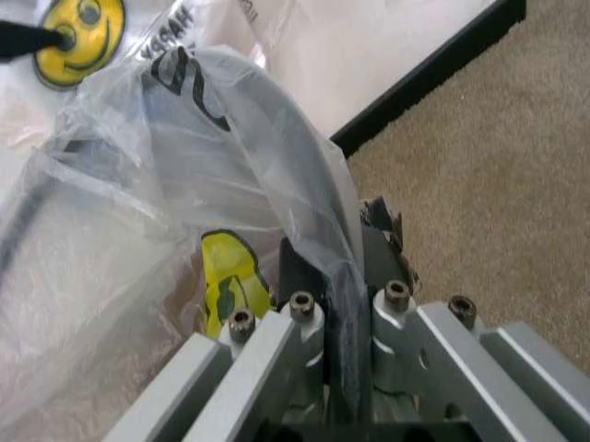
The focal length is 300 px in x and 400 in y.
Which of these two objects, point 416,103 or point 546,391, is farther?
point 416,103

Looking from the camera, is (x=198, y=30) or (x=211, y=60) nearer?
(x=211, y=60)

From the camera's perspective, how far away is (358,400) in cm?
9.2

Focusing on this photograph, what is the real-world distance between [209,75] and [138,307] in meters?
0.10

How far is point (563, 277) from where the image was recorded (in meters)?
0.33

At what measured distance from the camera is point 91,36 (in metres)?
0.34

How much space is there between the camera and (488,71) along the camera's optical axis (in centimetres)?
47.6

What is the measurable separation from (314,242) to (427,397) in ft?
0.15

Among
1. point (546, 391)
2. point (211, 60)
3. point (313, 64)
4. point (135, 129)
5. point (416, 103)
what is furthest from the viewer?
point (416, 103)

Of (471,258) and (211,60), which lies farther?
(471,258)

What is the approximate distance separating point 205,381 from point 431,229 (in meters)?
0.42

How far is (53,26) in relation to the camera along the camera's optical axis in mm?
325

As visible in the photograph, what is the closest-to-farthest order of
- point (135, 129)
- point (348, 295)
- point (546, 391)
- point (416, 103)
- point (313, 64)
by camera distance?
point (546, 391)
point (348, 295)
point (135, 129)
point (313, 64)
point (416, 103)

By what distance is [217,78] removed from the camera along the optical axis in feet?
0.37

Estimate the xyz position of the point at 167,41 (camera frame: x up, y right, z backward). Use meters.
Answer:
(0.169, -0.153, -0.366)

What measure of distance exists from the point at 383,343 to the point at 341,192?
0.128 ft

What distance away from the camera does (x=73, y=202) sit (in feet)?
0.51

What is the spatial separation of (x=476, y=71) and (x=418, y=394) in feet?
1.75

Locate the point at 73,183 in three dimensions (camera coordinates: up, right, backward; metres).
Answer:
(0.016, -0.112, -0.153)

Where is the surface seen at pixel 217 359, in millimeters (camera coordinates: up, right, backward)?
(-25, -18, -73)

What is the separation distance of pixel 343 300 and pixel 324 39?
398 millimetres

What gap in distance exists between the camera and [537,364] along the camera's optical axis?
0.06 metres

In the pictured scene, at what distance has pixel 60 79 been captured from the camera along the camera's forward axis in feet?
1.11
